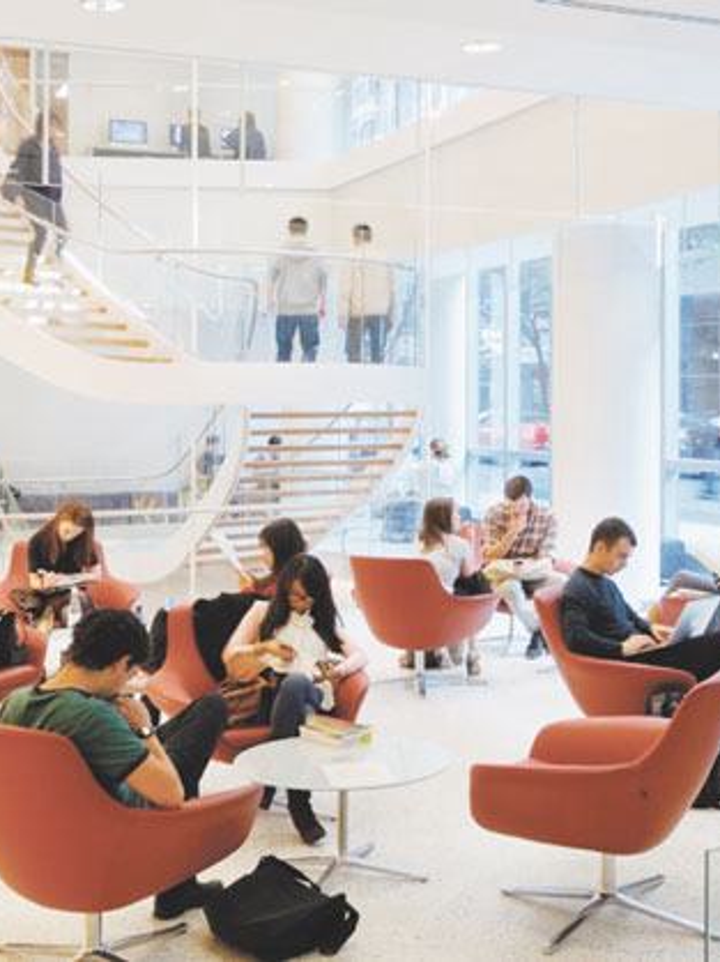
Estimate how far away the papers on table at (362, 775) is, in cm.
468.4
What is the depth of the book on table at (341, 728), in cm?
511.7
